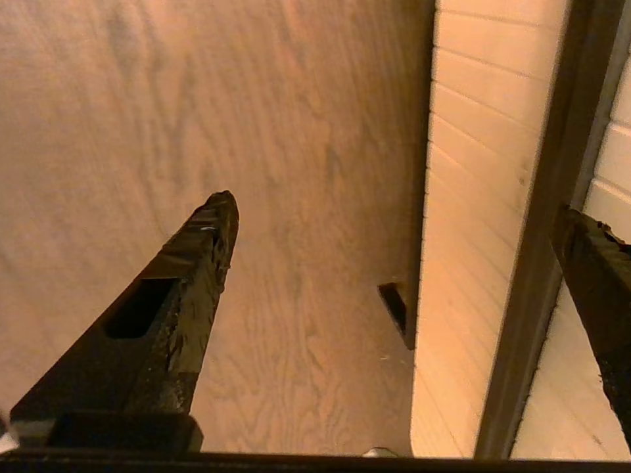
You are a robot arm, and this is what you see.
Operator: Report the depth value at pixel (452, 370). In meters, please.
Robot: 0.332 m
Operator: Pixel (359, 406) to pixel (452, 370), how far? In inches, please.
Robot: 13.0 in
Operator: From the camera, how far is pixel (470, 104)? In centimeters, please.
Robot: 23.8 cm
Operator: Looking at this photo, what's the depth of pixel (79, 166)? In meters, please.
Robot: 0.379 m
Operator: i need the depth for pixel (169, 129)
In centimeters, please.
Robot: 37.9 cm
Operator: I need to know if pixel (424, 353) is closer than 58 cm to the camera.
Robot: yes
